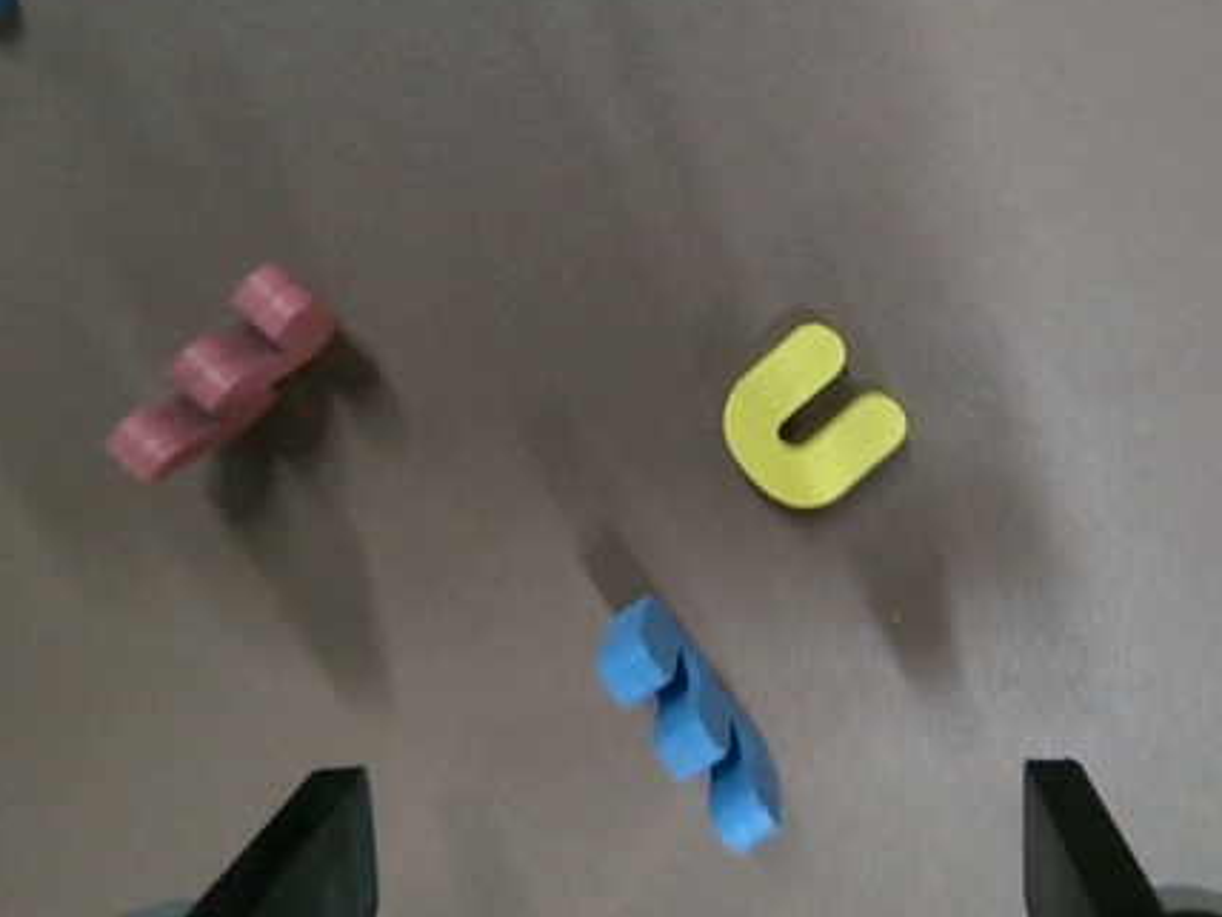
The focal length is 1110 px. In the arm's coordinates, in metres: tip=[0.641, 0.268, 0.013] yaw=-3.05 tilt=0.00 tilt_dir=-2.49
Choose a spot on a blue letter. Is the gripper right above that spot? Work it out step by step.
Blue letter: at (689, 729)
Where the gripper would land: (701, 778)
Offset right in the picture ≈ -0.001 m
Offset up in the picture ≈ 0.010 m
Picture right, in the arm's axes = (cos(yaw), sin(yaw)) = (cos(-3.05), sin(-3.05)) = (-0.996, -0.091)
Picture up, in the arm's axes = (-sin(yaw), cos(yaw)) = (0.091, -0.996)
Move = offset right × picture right + offset up × picture up = -0.001 × (-0.996, -0.091) + 0.010 × (0.091, -0.996) = (0.002, -0.010) m
New position = tip + move = (0.641, 0.268) + (0.002, -0.010) = (0.643, 0.258) m
Distance to move = √(0.002² + (-0.010)²) = 0.010 m
Lined up (within 0.02 m)? 0.010 < 0.02, so yes
